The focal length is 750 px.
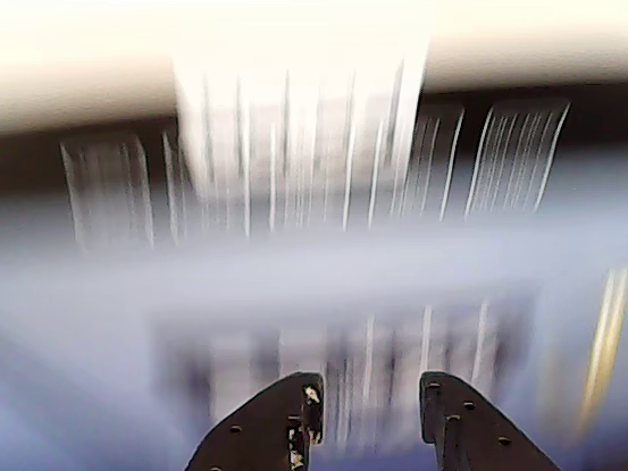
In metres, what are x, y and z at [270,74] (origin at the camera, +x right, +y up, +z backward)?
(-0.010, 0.037, -0.171)

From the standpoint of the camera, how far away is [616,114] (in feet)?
0.615

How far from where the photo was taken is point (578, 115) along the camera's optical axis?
187 mm

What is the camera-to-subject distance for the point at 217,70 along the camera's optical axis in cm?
16.9

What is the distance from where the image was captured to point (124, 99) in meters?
0.171

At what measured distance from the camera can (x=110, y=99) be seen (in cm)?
17.0

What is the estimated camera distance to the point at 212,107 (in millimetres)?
175

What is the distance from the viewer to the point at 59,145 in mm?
176

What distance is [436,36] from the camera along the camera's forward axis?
0.556 feet

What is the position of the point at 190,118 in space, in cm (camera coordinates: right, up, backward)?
(-2.9, 2.8, -17.6)

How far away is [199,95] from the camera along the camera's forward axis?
17.2 cm

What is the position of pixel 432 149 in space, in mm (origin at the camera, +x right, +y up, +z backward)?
(30, 22, -189)
